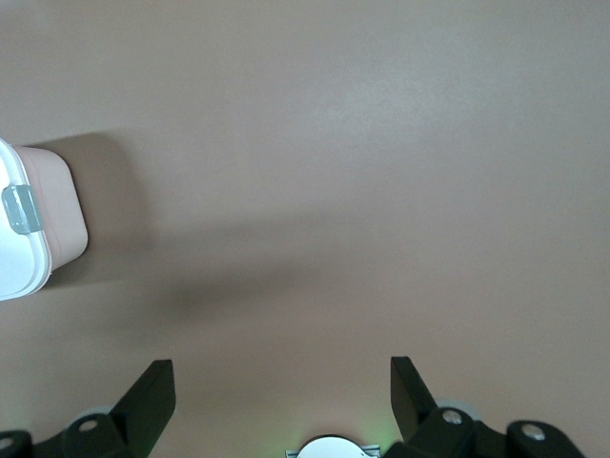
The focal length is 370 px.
The depth of the spot at 363,92 is 584 mm.
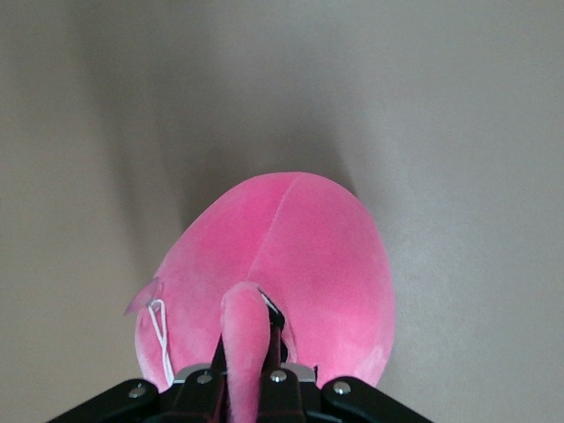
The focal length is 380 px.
The depth of the spot at 535,141 is 306 mm.
